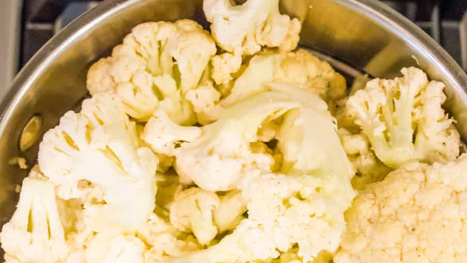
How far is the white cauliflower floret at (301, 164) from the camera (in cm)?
37.7
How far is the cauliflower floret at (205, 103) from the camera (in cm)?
40.1
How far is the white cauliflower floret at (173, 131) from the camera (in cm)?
38.7
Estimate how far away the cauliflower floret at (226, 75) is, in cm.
40.3
